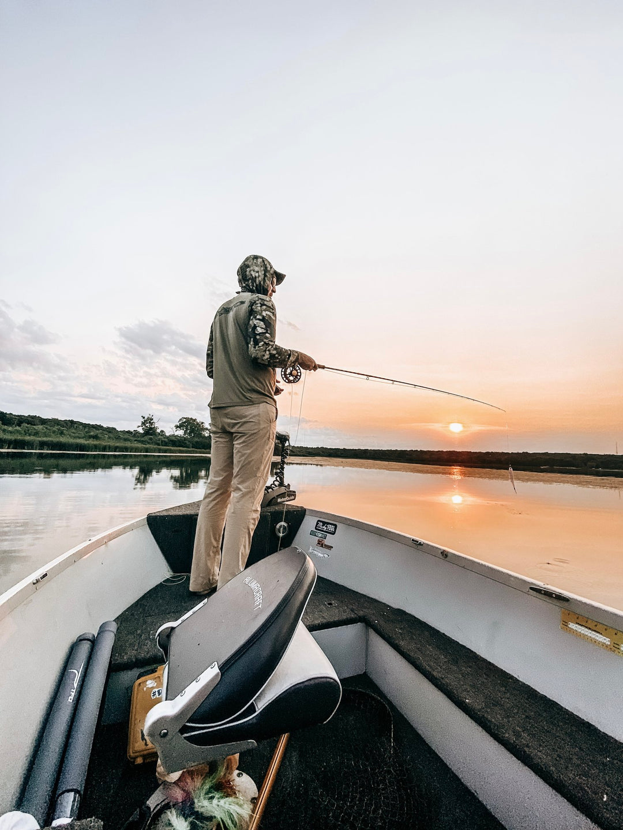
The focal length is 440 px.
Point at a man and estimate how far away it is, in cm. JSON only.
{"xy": [240, 422], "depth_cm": 226.1}
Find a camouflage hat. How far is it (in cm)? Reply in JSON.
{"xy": [258, 275], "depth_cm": 245.8}
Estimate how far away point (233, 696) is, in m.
1.17
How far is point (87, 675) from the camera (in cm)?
174.6
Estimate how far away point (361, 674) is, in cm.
229.0
